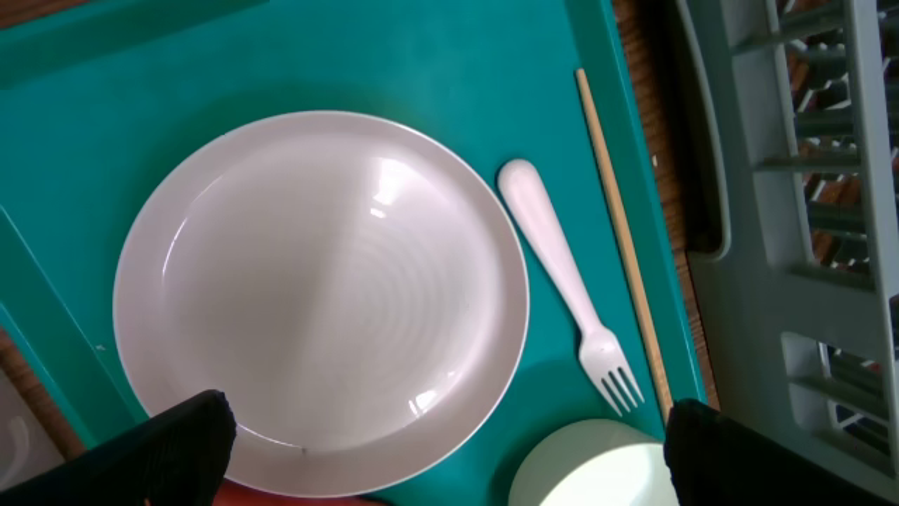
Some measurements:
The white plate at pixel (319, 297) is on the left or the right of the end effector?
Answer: I'm going with left.
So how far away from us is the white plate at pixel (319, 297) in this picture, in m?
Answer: 0.225 m from the camera.
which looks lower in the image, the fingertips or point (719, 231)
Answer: In the image, the fingertips appear lower than point (719, 231).
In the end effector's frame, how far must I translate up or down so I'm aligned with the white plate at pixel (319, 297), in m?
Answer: You'd move 0.046 m down.
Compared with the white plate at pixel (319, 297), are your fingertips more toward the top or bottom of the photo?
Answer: The fingertips are closer to the bottom edge than the white plate at pixel (319, 297).
